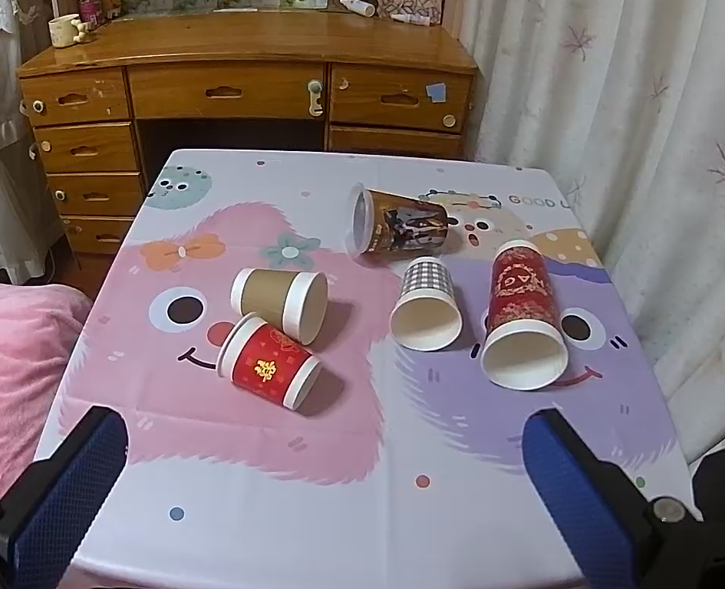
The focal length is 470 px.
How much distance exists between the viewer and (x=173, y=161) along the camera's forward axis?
0.748 m

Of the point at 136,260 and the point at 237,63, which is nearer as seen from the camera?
the point at 136,260

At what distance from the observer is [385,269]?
0.600 m

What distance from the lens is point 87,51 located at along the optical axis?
102.3 centimetres

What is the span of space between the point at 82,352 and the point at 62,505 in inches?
18.09

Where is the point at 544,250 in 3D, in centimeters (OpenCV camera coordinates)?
(27.1, -6.2, 66.3)

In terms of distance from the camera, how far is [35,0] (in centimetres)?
98.0

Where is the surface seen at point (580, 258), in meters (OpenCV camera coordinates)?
(0.331, -0.050, 0.661)

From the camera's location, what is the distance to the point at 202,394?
0.445 meters

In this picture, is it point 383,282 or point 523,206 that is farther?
point 523,206

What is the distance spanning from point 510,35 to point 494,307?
0.693m

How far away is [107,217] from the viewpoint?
4.260 feet

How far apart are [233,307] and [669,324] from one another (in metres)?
0.544

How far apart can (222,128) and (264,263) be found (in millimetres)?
731

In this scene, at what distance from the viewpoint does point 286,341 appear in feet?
1.422

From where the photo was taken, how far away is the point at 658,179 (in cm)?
49.2

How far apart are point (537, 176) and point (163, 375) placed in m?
0.714

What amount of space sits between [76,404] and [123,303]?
0.147 metres

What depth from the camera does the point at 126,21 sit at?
125.7cm

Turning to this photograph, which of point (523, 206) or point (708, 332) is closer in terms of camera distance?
point (708, 332)

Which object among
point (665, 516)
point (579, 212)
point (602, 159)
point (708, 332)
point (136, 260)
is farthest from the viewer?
point (579, 212)

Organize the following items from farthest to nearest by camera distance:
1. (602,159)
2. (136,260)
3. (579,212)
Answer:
(579,212) > (602,159) > (136,260)

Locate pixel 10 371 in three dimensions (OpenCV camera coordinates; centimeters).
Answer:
(-52.2, 12.5, 55.6)
